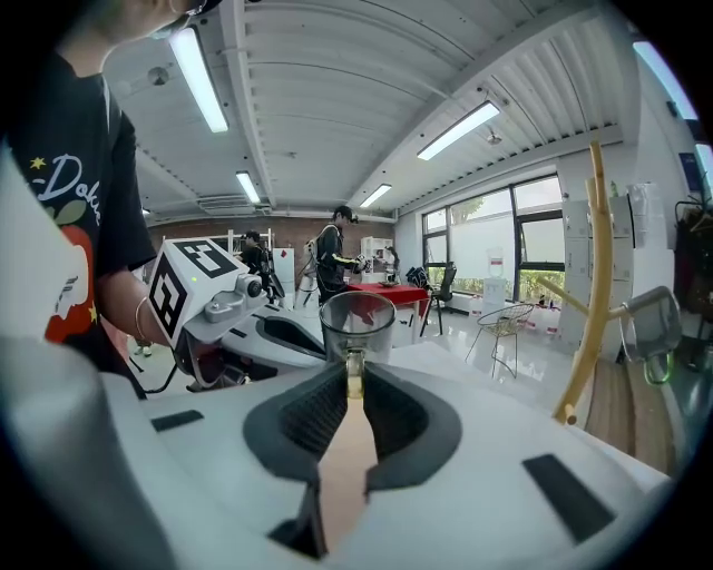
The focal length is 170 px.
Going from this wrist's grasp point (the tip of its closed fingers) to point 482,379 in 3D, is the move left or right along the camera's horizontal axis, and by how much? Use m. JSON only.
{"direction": "right", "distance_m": 0.300}

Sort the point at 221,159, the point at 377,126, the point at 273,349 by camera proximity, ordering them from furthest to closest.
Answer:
the point at 221,159, the point at 377,126, the point at 273,349

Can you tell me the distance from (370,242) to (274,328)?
196.35 inches

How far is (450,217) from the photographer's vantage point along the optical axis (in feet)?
12.11

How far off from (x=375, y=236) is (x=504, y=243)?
3.52 meters

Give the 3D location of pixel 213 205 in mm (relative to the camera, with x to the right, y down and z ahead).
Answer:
(-3476, -1896, 3195)

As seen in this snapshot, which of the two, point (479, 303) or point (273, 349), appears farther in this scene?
point (479, 303)

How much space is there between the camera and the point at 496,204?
8.386ft

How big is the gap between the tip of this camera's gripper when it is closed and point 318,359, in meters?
0.03

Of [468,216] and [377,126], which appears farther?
[468,216]

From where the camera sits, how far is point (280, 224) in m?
4.35

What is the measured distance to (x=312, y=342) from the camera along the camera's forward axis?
0.15m

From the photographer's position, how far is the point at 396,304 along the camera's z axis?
1553 mm

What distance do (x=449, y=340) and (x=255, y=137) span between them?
3.88 metres

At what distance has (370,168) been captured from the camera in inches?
108.09

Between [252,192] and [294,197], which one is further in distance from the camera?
[294,197]

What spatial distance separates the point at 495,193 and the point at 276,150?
4.06 meters

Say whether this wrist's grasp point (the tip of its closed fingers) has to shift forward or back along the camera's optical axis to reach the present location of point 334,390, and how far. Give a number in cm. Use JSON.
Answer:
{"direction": "back", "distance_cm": 2.2}

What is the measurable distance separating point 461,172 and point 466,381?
3875 millimetres

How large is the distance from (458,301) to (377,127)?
3479mm

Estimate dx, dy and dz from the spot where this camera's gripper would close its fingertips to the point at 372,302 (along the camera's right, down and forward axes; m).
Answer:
(0.021, -0.038, 0.020)

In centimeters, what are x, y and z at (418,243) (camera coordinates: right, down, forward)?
(179.5, -109.9, 448.9)

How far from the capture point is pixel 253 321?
0.456ft

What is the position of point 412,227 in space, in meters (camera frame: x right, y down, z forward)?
(1.680, -1.578, 4.574)

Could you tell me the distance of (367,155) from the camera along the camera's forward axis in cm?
241.3

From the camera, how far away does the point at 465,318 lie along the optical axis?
292.3 centimetres

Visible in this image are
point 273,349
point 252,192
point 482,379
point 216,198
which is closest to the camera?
point 273,349
